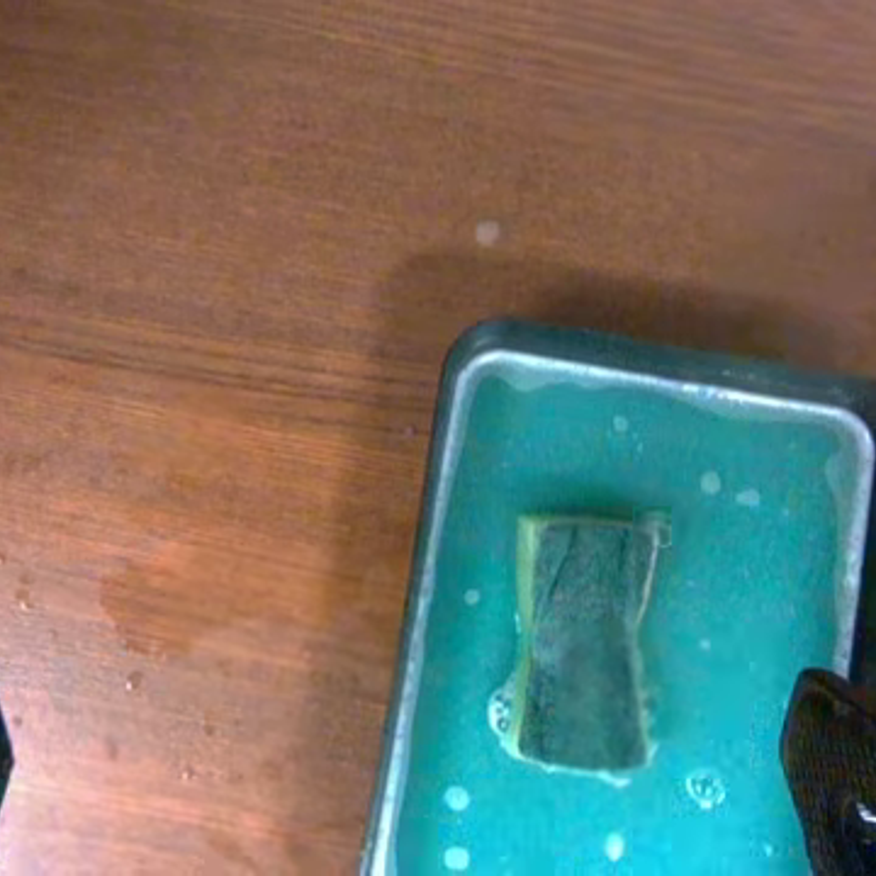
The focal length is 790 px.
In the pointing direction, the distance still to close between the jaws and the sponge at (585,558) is 0.196m.
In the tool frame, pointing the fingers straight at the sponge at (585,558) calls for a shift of 0.075m right and 0.112m down.
